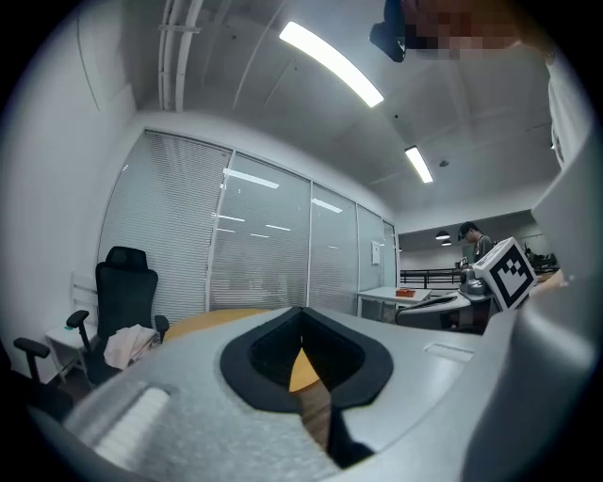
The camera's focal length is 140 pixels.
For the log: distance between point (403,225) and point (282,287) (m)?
4.09
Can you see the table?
yes
